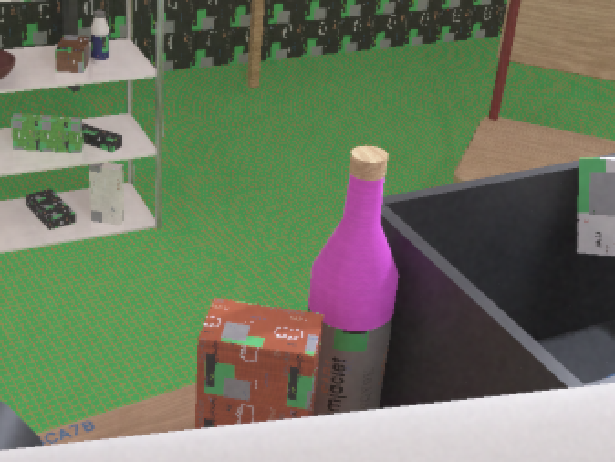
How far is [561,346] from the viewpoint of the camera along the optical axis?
113.5cm

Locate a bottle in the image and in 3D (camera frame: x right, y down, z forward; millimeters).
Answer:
(354, 294), at (40, 54, 859)

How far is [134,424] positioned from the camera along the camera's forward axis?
97.2 centimetres

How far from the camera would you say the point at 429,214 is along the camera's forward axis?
96.4 centimetres

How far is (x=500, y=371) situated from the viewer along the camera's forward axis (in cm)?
79.2

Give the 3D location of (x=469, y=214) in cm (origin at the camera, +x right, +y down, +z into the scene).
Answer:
(15.7, -1.6, 99.0)

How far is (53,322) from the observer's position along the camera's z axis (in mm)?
2613

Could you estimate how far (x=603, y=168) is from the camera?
3.260 feet

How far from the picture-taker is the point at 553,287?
1.11 m

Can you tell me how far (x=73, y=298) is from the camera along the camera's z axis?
106.70 inches

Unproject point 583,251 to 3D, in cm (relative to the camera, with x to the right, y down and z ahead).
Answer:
(27.2, 2.0, 101.4)
